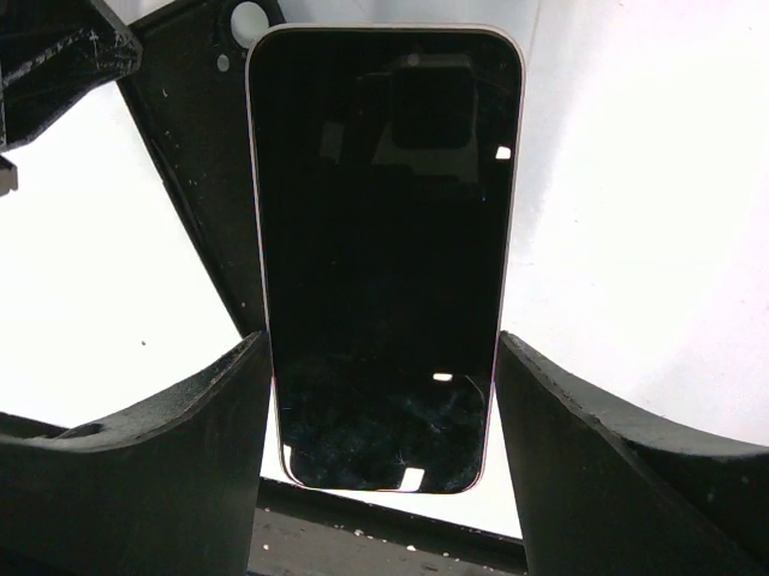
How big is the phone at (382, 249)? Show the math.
True span ≈ 14.3 cm
Endpoints: (379, 490), (385, 27)
Span in pixels = sqrt((385 - 379)^2 + (490 - 27)^2) = 463 px
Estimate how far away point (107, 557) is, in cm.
6.0
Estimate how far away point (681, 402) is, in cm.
22.3
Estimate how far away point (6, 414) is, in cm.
28.0
